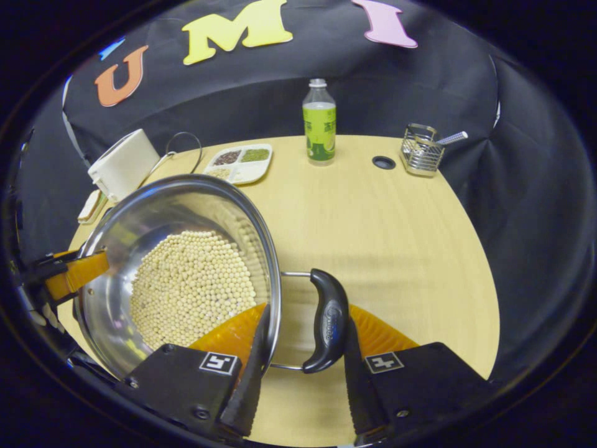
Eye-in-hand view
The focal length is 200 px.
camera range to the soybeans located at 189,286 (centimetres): 19.1
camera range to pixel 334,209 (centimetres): 34.4
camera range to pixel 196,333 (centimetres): 15.8
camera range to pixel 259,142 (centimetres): 53.0
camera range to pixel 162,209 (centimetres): 20.8
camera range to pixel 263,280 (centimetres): 16.8
